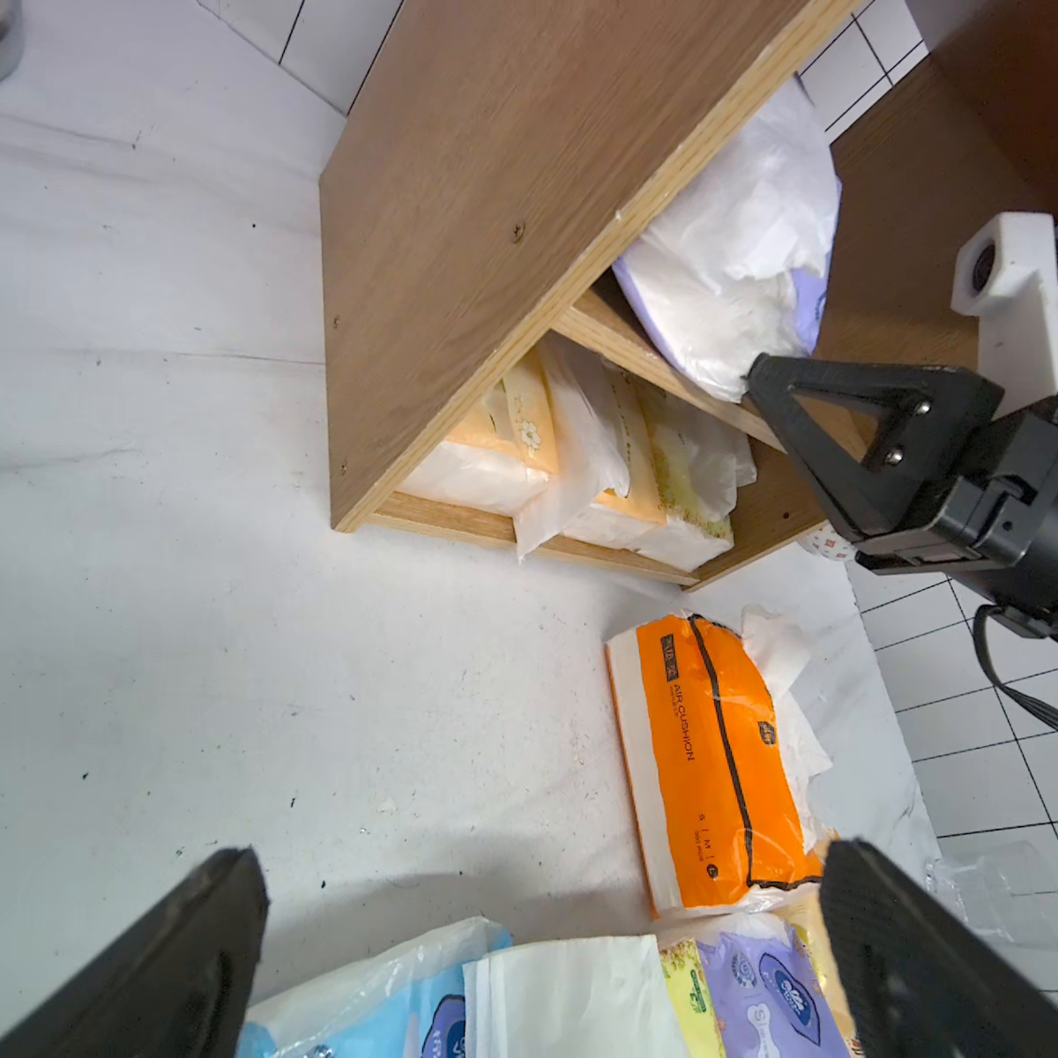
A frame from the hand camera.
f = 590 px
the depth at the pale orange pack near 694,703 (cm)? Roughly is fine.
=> From the viewpoint of this photo, the pale orange pack near 694,703 is 35 centimeters away.
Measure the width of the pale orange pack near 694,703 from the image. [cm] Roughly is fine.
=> The pale orange pack near 694,703 measures 9 centimeters across.
